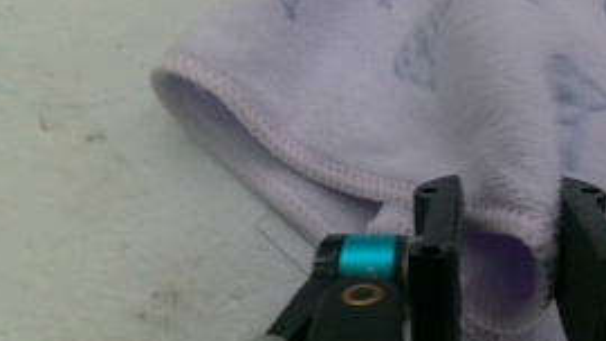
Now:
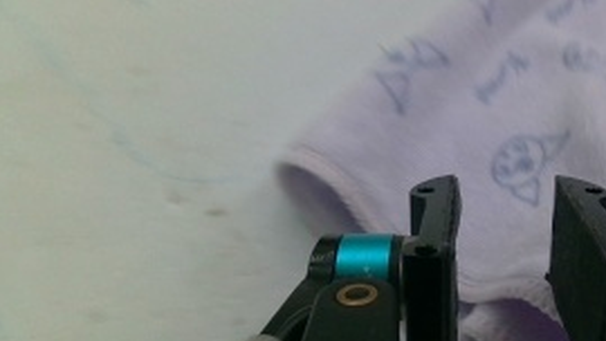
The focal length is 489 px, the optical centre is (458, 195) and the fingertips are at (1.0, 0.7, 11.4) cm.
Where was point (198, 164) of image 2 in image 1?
[70, 89]
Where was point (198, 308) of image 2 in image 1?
[77, 235]
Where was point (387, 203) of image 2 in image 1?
[283, 114]
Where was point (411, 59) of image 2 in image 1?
out of view
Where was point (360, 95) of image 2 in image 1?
[243, 0]
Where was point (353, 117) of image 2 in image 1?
[237, 23]
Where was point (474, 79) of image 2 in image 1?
out of view
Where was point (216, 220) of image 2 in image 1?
[94, 145]
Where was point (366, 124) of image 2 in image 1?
[252, 30]
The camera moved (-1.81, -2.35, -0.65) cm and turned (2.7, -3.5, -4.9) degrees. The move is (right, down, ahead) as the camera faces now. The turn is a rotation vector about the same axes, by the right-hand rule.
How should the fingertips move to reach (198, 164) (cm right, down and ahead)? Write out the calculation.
Same point in image 1: (70, 89)
Lens distortion: small
Corrected for the turn = (70, 89) rotated by (-2.7, 3.5, 4.9) degrees = (129, 87)
Disparity in y = 87 − 164 = -77 px
Pixels from centre = 87 − 195 = -108 px
Depth = (focal length × move down − pixels from centre × move ahead) / disparity = (489 × (-2.35) − (-108) × (-0.65)) / (-77) = (-1149.15 − 70.2) / (-77) = -1219.35 / (-77) = 15.8 cm
Right of the camera = (x − centre x) × depth / focal length = (198 − 458) × 15.8 / 489 = -8.4 cm
Down from the camera = (y − centre y) × depth / focal length = (164 − 195) × 15.8 / 489 = -1.0 cm
Offset = (right, down, depth) − fingertips = (-8.4, -1.0, 15.8) − (1.0, 0.7, 11.4) = (-9.4, -1.7, 4.4) cm
If I closed now, would that point be between the fingertips? no
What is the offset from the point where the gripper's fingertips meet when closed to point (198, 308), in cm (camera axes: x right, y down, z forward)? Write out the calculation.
Same point in image 1: (77, 235)
Lens distortion: small
Corrected for the turn = (77, 235) rotated by (-2.7, 3.5, 4.9) degrees = (119, 226)
Disparity in y = 226 − 308 = -82 px
Pixels from centre = 226 − 195 = 31 px
Depth = (focal length × move down − pixels from centre × move ahead) / disparity = (489 × (-2.35) − 31 × (-0.65)) / (-82) = (-1149.15 − (-20.15)) / (-82) = -1129 / (-82) = 13.8 cm
Right of the camera = (x − centre x) × depth / focal length = (198 − 458) × 13.8 / 489 = -7.3 cm
Down from the camera = (y − centre y) × depth / focal length = (308 − 195) × 13.8 / 489 = 3.2 cm
Offset = (right, down, depth) − fingertips = (-7.3, 3.2, 13.8) − (1.0, 0.7, 11.4) = (-8.3, 2.5, 2.4) cm
If I closed now, would that point be between the fingertips? no
